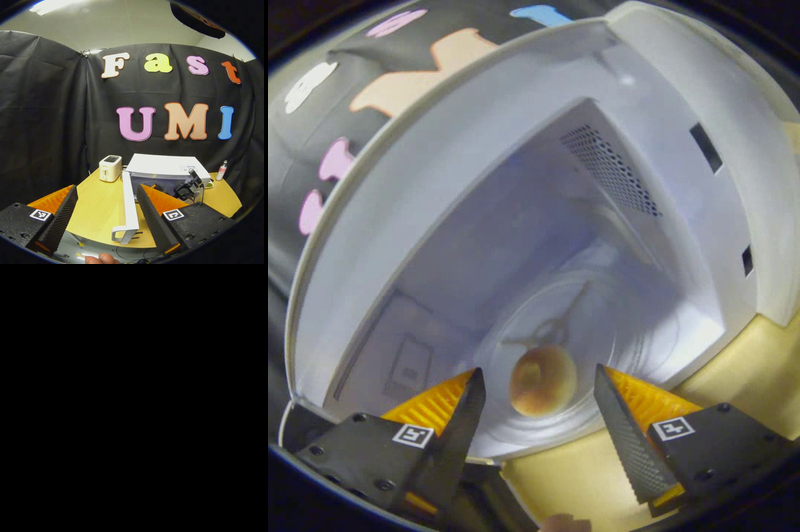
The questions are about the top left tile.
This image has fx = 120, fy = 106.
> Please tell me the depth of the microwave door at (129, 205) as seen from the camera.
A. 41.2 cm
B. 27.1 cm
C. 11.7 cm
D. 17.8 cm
B.
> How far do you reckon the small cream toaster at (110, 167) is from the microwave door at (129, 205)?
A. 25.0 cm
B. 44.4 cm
B.
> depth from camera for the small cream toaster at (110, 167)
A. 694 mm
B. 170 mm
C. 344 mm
A.
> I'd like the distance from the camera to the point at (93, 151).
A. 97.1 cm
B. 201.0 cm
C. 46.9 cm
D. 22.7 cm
A.
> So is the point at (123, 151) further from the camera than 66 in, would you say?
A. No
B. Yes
A.
